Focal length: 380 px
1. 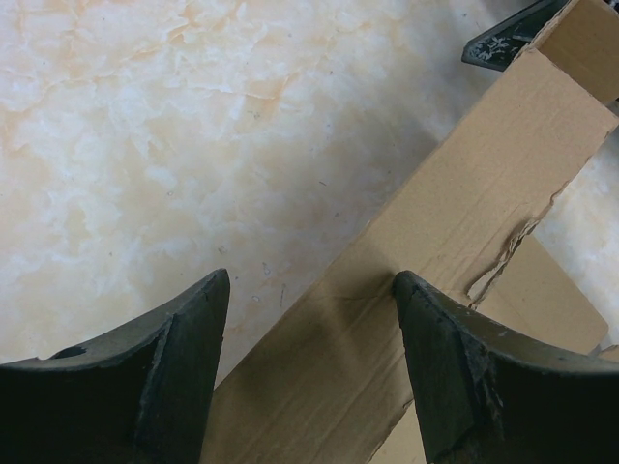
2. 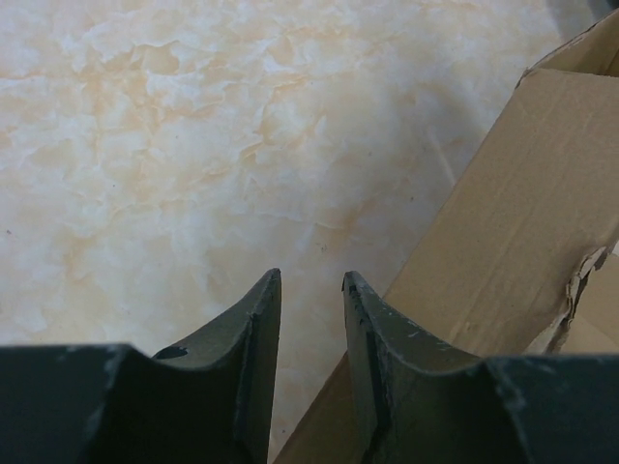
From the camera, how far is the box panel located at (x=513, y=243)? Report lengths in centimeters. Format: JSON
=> {"value_cm": 14.6}
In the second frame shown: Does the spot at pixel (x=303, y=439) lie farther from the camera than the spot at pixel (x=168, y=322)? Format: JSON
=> {"value": false}
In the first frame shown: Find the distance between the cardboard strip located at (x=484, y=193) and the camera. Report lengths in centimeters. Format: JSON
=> {"value_cm": 16.6}
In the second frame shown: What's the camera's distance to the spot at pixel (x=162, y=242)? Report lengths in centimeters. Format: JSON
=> {"value_cm": 28.6}
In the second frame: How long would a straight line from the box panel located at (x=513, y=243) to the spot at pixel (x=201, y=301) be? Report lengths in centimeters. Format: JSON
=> {"value_cm": 21.9}
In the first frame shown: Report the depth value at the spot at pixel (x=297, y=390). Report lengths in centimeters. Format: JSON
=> {"value_cm": 13.9}
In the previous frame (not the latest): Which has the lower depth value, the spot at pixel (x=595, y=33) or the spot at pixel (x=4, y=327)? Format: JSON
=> {"value": "spot at pixel (x=595, y=33)"}
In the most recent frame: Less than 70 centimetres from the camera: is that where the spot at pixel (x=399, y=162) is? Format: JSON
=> {"value": true}
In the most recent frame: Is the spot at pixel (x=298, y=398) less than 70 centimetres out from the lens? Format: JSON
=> {"value": true}
